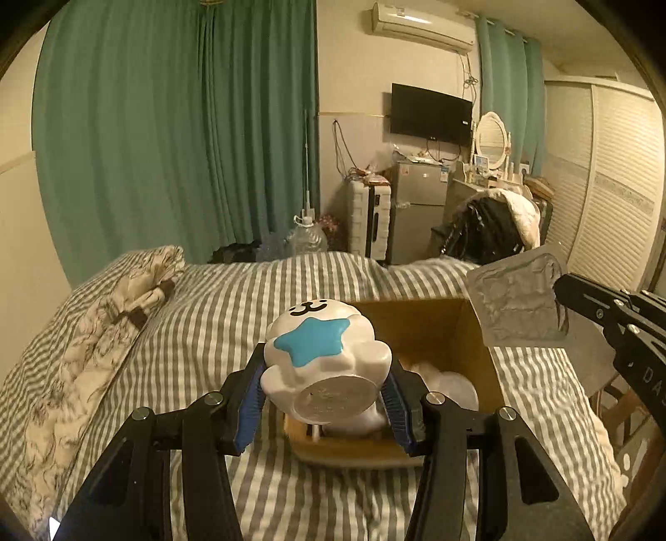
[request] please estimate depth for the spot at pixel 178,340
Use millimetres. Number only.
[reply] 349
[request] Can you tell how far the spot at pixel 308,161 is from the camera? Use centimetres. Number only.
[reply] 196.5
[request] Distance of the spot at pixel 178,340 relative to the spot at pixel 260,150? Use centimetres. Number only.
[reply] 196.7
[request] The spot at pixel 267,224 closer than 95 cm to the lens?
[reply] No
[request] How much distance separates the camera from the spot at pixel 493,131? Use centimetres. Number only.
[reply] 158.9
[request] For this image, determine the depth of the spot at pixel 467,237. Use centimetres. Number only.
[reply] 112.9
